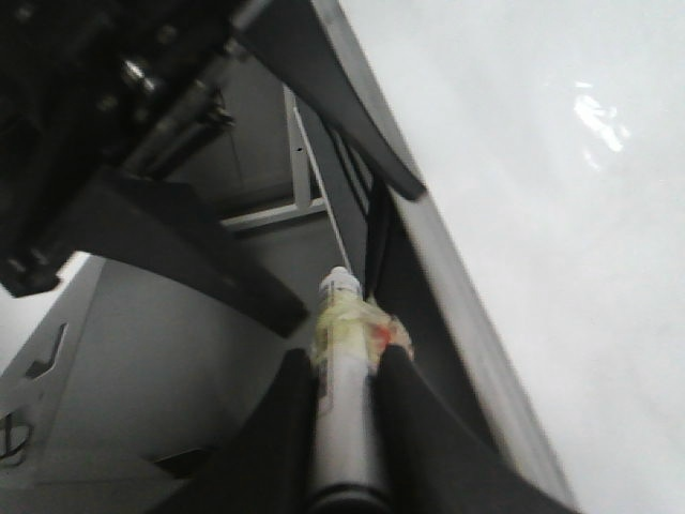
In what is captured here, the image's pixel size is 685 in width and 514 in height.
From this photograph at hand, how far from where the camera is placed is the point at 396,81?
309 mm

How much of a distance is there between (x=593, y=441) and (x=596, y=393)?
18mm

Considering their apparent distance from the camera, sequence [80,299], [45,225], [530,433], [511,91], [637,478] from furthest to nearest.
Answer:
[80,299] → [511,91] → [530,433] → [637,478] → [45,225]

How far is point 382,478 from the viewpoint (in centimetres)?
7.9

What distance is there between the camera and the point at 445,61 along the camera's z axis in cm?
28.3

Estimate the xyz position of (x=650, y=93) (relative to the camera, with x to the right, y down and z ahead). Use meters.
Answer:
(0.117, -0.059, 0.204)

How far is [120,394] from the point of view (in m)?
1.125

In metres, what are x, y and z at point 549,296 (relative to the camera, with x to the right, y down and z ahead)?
(0.084, 0.021, 0.218)

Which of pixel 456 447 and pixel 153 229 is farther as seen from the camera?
pixel 153 229

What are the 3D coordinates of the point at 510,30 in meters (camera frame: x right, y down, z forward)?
(0.079, -0.104, 0.256)

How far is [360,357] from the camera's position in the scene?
0.377ft

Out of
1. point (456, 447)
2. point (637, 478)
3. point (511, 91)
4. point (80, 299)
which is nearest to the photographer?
point (456, 447)

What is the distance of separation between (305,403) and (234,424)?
105.8 centimetres

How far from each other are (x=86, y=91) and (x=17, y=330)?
1.057ft

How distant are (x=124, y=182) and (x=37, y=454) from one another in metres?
0.434

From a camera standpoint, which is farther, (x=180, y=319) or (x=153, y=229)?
(x=180, y=319)

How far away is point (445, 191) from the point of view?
0.268 meters

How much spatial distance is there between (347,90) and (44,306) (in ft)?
1.165

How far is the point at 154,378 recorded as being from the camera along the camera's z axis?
1.137 m

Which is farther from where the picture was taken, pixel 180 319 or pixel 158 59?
pixel 180 319

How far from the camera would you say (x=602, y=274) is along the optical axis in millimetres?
205

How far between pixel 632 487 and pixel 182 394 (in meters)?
1.055

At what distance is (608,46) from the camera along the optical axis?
219 millimetres
